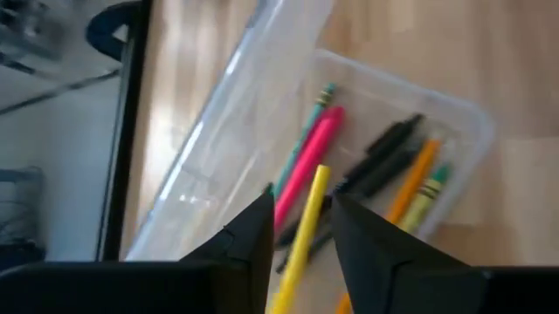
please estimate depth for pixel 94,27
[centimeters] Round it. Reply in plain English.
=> That's 37 cm.
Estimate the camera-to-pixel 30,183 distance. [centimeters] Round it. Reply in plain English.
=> About 237 cm from the camera.
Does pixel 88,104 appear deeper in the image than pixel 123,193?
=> yep
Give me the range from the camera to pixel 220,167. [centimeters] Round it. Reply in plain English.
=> Around 27 cm.
